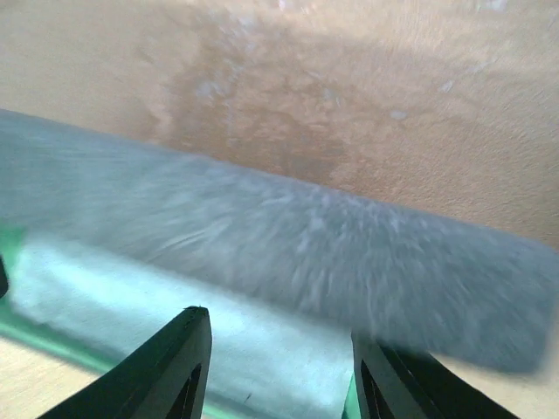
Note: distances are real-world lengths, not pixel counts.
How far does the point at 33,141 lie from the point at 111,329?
0.285 feet

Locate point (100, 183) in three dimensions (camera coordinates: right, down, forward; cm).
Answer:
(-7.4, -1.0, 14.0)

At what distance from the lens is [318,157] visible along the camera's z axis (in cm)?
12.7

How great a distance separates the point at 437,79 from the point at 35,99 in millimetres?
165

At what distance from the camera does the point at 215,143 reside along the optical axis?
13.4 centimetres

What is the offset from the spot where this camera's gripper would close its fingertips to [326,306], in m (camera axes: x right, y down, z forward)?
(0.016, 0.002, 0.027)

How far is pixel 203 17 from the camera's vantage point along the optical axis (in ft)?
0.446

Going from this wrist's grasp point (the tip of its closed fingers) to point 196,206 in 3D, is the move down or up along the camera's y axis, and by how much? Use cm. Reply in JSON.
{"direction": "up", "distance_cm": 3.4}

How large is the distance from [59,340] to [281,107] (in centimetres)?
13.0

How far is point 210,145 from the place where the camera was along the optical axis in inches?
5.27

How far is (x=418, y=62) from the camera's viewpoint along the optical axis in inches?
4.80

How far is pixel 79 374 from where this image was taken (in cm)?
14.0

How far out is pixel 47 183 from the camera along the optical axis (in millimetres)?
143

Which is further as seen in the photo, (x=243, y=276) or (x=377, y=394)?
(x=243, y=276)

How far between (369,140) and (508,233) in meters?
0.057

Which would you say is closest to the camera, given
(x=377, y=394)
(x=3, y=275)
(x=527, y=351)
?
(x=377, y=394)

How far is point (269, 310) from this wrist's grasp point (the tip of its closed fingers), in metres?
0.031

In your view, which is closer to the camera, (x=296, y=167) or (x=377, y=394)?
(x=377, y=394)

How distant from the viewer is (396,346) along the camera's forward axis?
70mm

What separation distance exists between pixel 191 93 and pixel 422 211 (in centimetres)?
9.9

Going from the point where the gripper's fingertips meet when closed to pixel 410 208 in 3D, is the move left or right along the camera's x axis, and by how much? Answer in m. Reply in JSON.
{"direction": "right", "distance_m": 0.046}

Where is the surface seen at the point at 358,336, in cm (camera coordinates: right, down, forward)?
(2.2, 3.6, 9.6)

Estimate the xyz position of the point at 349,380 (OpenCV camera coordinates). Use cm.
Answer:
(2.5, 6.2, 12.2)

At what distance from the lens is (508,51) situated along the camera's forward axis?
117 mm

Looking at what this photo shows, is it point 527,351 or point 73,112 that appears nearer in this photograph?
point 527,351

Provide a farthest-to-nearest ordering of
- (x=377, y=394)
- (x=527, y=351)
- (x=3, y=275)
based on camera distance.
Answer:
(x=3, y=275) > (x=527, y=351) > (x=377, y=394)

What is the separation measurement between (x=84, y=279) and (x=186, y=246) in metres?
0.047
